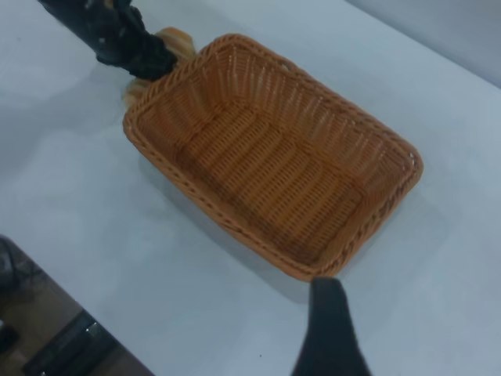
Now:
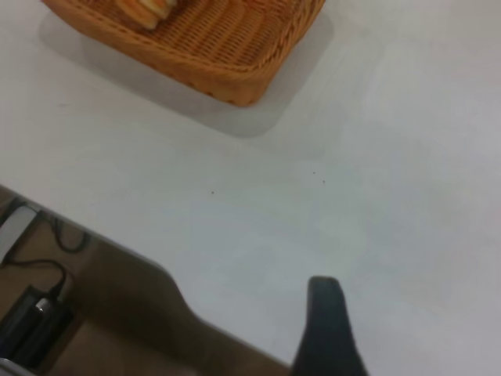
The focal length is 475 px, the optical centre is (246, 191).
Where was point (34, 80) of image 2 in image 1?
[126, 208]
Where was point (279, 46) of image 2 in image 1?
[344, 252]
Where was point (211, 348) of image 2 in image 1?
out of view
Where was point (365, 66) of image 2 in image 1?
[426, 248]
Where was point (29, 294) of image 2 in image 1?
[82, 317]
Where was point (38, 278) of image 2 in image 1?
hidden
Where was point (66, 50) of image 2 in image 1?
[159, 183]
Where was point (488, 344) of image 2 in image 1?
out of view
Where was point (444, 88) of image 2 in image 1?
[500, 288]
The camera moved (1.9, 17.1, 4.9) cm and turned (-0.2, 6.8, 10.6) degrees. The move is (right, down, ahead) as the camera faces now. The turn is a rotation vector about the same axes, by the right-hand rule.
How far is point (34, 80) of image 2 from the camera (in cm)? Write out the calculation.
Match in image 1: (126, 208)
Lens distortion: small
Without the rotation = (126, 208) rotated by (0.2, -6.8, -10.6) degrees = (70, 235)
Shift in y = 235 − 80 = 155 px
Pixels from centre = 235 − 191 = 44 px
Depth = (focal length × move down − pixels from centre × move ahead) ÷ shift = (475 × 17.1 − 44 × 4.9) ÷ 155 = (8122.5 − 215.6) ÷ 155 = 7906.9 ÷ 155 = 51.0 cm
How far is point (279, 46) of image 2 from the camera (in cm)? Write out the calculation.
Match in image 1: (344, 252)
Lens distortion: small
Without the rotation = (344, 252) rotated by (0.2, -6.8, -10.6) degrees = (296, 236)
Shift in y = 236 − 46 = 190 px
Pixels from centre = 236 − 191 = 45 px
Depth = (focal length × move down − pixels from centre × move ahead) ÷ shift = (475 × 17.1 − 45 × 4.9) ÷ 190 = (8122.5 − 220.5) ÷ 190 = 7902 ÷ 190 = 41.6 cm
